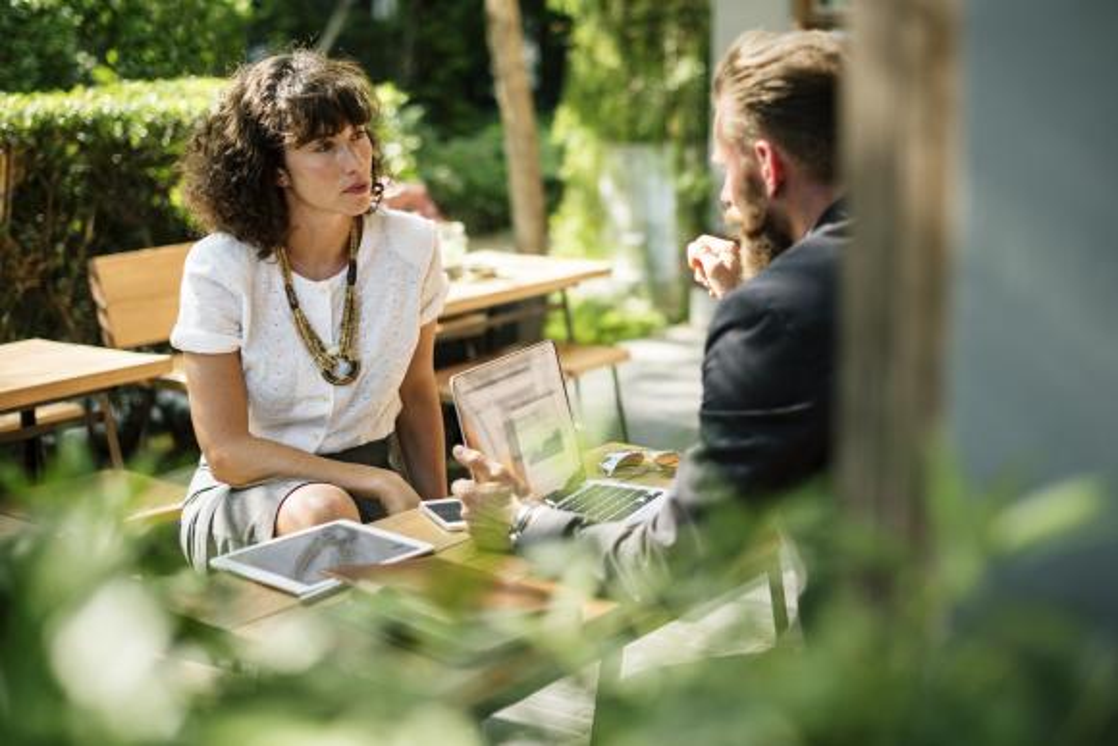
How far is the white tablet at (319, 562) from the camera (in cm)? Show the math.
Endpoints: (210, 566), (432, 547)
Actual size ≈ 39.0 cm
Apparent size = √((432 − 210)² + (566 − 547)²) = 223 px
Focal length ≈ 1450 px
Distance = focal length × actual size ÷ apparent size = 1450 × 39.0 ÷ 223 = 253.6 cm
